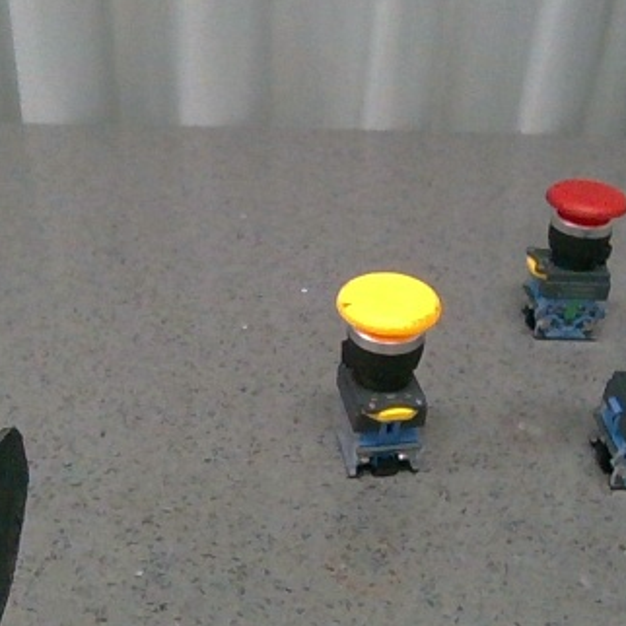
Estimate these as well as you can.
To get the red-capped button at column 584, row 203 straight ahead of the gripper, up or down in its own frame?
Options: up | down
down
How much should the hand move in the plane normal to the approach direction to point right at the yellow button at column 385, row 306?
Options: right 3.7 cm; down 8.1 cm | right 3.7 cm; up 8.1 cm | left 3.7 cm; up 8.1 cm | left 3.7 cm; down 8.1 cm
right 3.7 cm; down 8.1 cm
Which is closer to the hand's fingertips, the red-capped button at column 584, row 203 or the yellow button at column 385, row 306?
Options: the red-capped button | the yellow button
the yellow button
